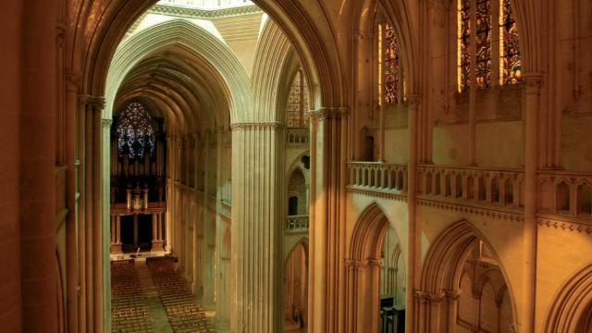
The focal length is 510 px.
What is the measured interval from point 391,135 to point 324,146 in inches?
78.0

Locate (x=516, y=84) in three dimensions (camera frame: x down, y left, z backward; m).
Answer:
(-1.20, -3.24, -7.43)

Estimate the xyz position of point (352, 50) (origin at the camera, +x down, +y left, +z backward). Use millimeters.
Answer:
(-2615, -1281, -11398)

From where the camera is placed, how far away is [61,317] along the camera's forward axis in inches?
239

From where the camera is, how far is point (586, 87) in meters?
6.32

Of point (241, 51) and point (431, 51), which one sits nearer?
point (431, 51)

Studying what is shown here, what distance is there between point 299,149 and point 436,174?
954cm

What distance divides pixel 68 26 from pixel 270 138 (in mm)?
10289

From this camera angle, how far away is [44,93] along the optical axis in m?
3.50

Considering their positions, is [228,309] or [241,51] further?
[228,309]

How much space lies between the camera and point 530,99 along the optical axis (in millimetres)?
6652

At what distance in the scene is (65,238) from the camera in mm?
6727

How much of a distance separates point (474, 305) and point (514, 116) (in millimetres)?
7825

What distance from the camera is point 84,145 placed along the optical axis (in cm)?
955

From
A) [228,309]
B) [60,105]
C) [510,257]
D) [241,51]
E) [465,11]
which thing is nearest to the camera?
[60,105]

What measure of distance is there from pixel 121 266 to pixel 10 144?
97.1ft

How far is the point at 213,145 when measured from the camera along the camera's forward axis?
78.4 ft

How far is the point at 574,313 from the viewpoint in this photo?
621cm

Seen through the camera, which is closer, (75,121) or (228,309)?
(75,121)

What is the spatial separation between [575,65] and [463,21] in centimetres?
263

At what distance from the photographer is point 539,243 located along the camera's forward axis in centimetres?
657

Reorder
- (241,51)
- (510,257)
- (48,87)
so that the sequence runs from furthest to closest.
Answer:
(241,51), (510,257), (48,87)

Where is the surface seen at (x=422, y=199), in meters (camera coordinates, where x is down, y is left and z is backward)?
(0.58, -2.23, -8.92)
